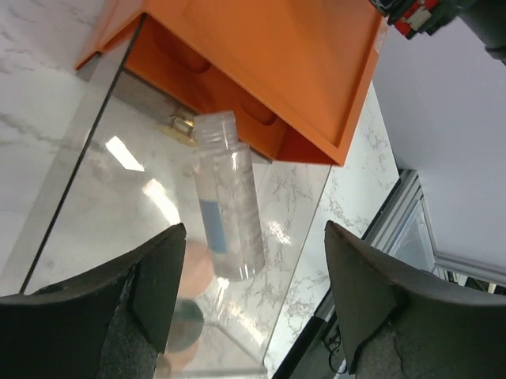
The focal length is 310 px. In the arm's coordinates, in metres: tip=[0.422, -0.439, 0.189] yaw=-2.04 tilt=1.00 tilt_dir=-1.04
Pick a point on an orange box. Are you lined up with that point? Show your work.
Orange box: at (288, 63)
Going straight down, the gripper lands at: (134, 198)
Error right in the image: about 0.045 m
Error up in the image: about 0.091 m
Image right, in the arm's axes = (cos(yaw), sin(yaw)) = (cos(-2.04), sin(-2.04)) = (-0.452, -0.892)
Image up, in the arm's axes = (-sin(yaw), cos(yaw)) = (0.892, -0.452)
Move = error right * image right + error up * image up = 0.045 * (-0.452, -0.892) + 0.091 * (0.892, -0.452) = (0.061, -0.081) m
Target = tip + move = (0.422, -0.439) + (0.061, -0.081) = (0.483, -0.520) m
Length of the move = sqrt(0.061^2 + (-0.081)^2) = 0.101 m
Lined up (within 0.02 m)? 0.101 >= 0.02, so no
